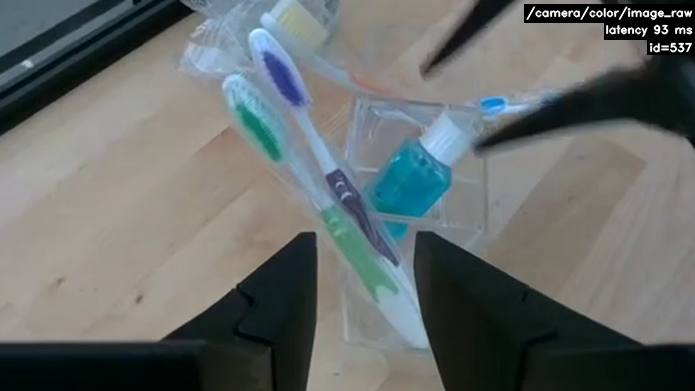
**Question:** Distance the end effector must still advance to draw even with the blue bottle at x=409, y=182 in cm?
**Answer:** 13.2 cm

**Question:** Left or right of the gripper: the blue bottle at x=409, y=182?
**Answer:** right

